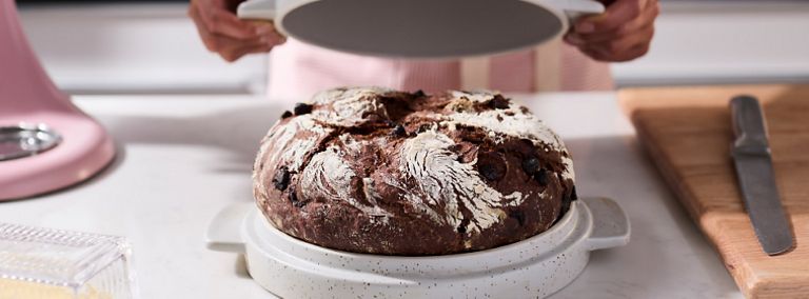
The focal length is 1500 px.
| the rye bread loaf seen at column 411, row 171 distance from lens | 93.0 centimeters |
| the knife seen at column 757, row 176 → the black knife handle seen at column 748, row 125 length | 8.7 centimeters |
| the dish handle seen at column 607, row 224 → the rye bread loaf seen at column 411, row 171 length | 15.9 centimeters |
